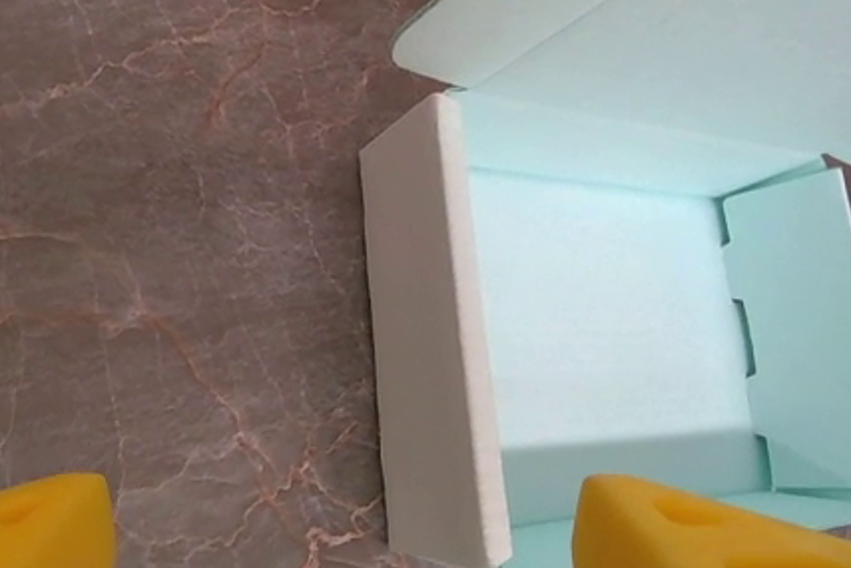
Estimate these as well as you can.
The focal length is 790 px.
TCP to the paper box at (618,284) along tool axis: 14 cm.
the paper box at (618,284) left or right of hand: Right.
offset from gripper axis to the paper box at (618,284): Right by 9 cm, down by 5 cm.
